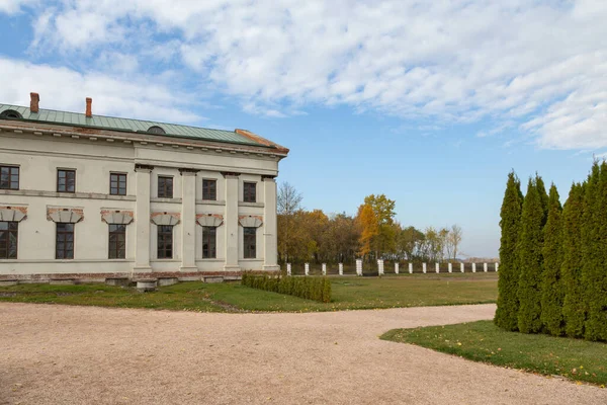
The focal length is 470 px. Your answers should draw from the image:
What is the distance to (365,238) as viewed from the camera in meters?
59.7

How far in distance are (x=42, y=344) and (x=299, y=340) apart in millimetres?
5265

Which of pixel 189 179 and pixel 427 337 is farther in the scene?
pixel 189 179

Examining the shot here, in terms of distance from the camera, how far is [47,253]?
1022 inches

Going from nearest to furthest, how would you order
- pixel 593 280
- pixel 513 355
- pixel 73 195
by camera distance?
1. pixel 513 355
2. pixel 593 280
3. pixel 73 195

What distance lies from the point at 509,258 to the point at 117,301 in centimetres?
1421

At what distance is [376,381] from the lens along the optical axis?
6938 millimetres

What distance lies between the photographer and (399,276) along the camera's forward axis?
45406mm

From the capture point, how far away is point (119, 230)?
28.0 metres

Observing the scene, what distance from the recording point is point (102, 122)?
3069 centimetres

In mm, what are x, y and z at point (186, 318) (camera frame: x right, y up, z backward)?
(-3448, -3418, -13859)

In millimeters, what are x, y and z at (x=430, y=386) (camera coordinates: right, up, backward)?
(1826, -2640, -6754)

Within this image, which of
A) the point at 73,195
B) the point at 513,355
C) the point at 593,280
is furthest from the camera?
the point at 73,195

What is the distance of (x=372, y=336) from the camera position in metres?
10.8

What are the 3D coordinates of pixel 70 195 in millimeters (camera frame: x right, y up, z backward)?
(-13288, 375, -26766)

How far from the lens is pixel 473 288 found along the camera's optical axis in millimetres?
28438

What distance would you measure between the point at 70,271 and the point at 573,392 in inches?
1027

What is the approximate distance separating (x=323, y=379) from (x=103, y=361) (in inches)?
150

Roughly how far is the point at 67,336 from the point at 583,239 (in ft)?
38.6

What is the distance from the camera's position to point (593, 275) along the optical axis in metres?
10.2

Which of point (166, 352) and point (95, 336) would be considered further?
point (95, 336)

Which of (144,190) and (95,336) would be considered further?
(144,190)

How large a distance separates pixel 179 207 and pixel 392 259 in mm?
52893
